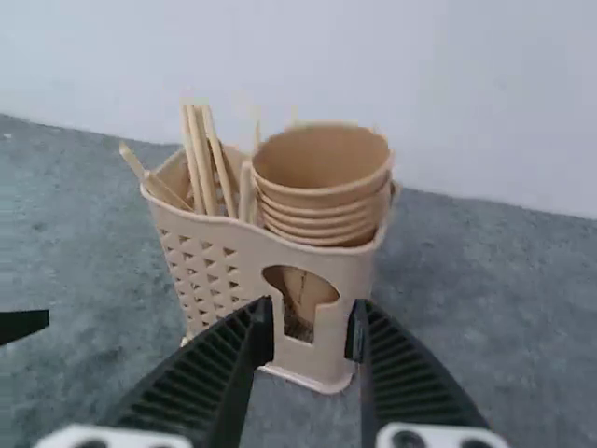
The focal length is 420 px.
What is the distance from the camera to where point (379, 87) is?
0.44 metres

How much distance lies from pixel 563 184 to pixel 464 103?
0.13 meters

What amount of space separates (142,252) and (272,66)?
24.4cm

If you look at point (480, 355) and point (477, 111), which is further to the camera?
point (477, 111)

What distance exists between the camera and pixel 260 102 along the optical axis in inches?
19.69

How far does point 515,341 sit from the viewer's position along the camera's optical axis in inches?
13.45

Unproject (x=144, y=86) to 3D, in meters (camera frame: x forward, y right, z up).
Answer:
(0.542, -0.192, 0.169)

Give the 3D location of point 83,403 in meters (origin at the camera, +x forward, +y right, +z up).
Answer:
(0.325, -0.161, -0.141)

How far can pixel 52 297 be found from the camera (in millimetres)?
401

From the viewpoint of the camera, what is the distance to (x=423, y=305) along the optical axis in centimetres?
36.7

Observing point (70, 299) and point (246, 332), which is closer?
point (246, 332)

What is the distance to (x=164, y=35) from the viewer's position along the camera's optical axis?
0.49m

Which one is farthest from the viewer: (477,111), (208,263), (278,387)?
(477,111)

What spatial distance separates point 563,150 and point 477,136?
0.08 metres

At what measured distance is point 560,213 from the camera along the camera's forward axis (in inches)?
17.85

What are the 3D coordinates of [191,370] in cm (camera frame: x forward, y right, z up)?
(9.4, -2.3, -3.3)

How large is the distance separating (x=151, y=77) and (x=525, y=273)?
472mm

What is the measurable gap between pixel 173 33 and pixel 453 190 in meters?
0.36

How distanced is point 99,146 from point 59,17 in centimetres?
16.1

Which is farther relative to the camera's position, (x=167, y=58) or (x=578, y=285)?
(x=167, y=58)

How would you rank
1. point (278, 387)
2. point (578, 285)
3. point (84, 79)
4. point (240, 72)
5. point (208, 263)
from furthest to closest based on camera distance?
point (84, 79), point (240, 72), point (578, 285), point (278, 387), point (208, 263)

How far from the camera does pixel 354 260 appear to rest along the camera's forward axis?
0.22 meters

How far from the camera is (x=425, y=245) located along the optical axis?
1.366ft
